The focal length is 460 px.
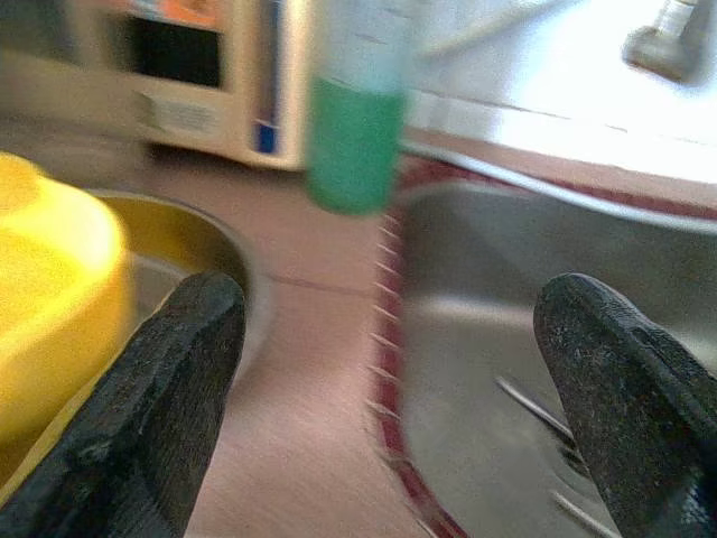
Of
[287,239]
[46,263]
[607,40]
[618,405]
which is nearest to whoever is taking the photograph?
[618,405]

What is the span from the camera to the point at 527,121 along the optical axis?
1.449ft

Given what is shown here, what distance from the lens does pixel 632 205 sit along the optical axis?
394 mm

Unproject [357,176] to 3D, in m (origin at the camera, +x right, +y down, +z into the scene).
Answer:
(-0.003, -0.058, 0.286)

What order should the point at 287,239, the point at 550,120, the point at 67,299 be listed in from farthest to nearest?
the point at 550,120 → the point at 287,239 → the point at 67,299

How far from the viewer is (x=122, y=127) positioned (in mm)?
265

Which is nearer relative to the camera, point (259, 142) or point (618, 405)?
point (618, 405)

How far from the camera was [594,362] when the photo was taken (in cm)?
7.9

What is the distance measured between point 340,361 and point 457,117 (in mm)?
324

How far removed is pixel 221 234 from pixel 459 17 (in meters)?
0.309

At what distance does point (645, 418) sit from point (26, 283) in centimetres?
19.3

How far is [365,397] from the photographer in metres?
0.191

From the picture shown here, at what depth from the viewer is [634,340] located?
74 millimetres

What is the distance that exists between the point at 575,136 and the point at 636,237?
0.118 meters

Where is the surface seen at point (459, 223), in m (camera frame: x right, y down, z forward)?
(0.088, -0.040, 0.406)

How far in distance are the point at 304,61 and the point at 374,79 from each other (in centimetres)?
4.2

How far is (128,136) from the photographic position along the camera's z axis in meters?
0.268

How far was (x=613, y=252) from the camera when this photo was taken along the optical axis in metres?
0.419

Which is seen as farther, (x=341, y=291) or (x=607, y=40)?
(x=607, y=40)

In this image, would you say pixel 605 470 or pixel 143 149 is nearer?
pixel 605 470

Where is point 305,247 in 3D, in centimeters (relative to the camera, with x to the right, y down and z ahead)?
(-3.5, -1.2, 26.7)

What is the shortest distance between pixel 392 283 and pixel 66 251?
15.7 cm

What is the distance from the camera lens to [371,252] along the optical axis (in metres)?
0.274
